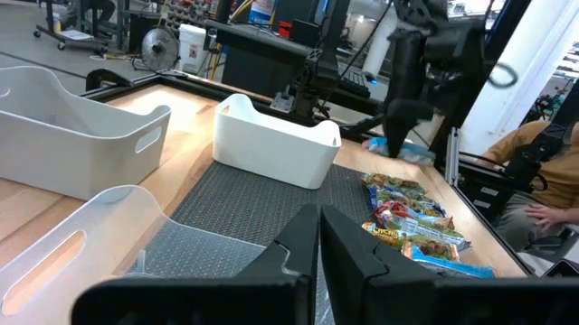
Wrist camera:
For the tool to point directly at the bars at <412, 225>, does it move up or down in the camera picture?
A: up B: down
B
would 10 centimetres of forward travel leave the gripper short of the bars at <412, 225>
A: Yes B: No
A
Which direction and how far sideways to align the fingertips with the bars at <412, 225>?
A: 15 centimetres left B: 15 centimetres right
B
